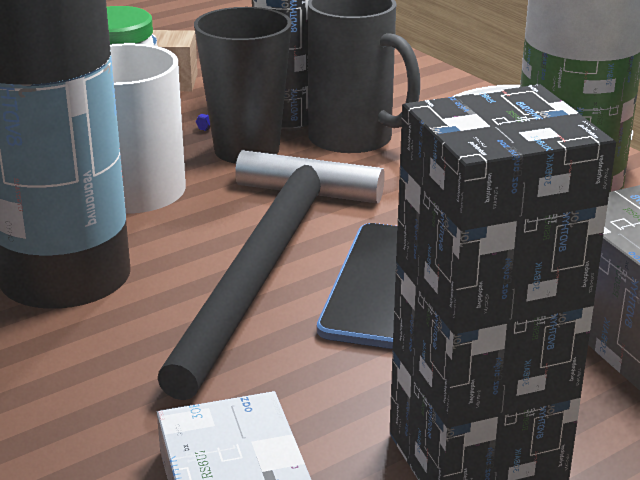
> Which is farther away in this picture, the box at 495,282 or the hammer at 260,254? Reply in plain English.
Farther: the hammer
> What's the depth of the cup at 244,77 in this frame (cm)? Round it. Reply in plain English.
Around 90 cm.
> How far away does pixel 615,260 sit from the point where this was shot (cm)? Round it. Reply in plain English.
I'd estimate 68 cm.
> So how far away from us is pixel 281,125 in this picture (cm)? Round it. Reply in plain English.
It's roughly 95 cm from the lens.
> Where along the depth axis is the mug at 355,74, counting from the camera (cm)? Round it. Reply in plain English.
93 cm, roughly.
